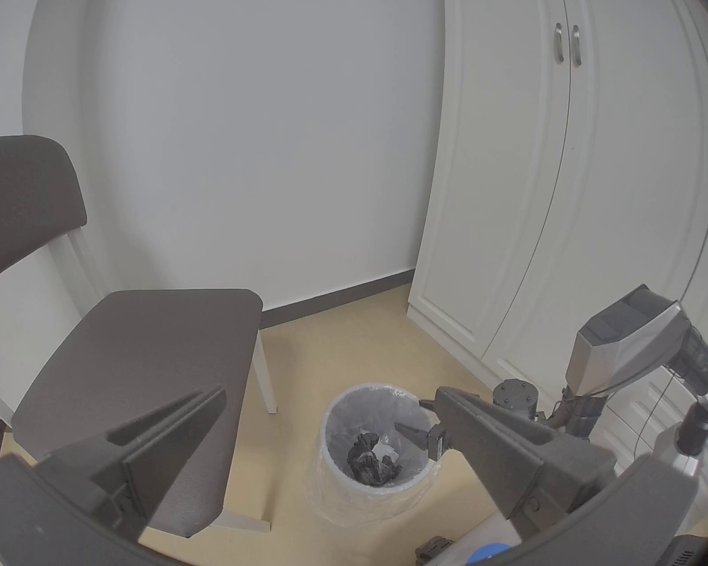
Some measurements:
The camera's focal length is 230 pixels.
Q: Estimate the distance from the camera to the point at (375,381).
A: The camera is 76.3 cm from the point at (375,381).
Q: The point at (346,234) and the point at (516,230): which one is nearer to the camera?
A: I'd say the point at (516,230).
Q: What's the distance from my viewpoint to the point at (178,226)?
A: It's 55.9 cm away.
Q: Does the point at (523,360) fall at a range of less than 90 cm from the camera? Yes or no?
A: Yes
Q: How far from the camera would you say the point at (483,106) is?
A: Somewhere near 52.0 cm.
